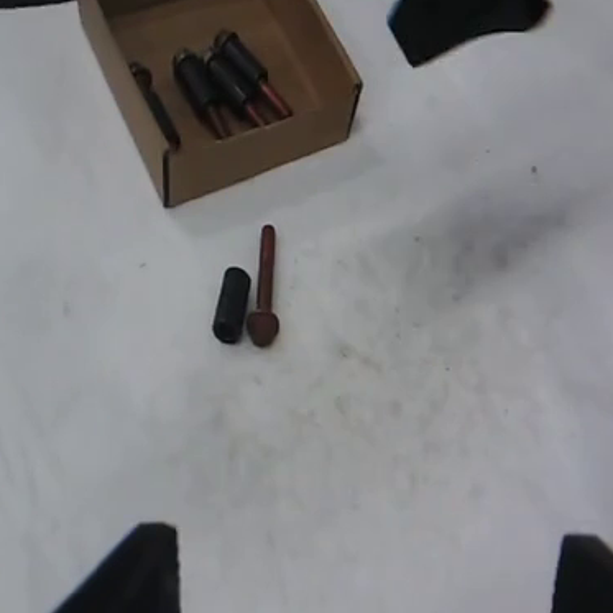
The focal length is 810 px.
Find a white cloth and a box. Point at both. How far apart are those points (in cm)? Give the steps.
White cloth: at (580, 283), depth ≈ 51.6 cm
Box: at (142, 25), depth ≈ 54.5 cm
Offset in the image plane ≈ 33.4 cm
Depth offset = 54.5 - 51.6 = 2.9 cm
Total distance = √(offset in the image plane² + depth offset²) = √(33.4² + 2.9²) = 33.5 cm
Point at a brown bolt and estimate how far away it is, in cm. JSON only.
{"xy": [263, 324], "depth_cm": 43.6}
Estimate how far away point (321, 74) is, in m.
0.525
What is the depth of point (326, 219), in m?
0.507
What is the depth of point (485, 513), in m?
0.420
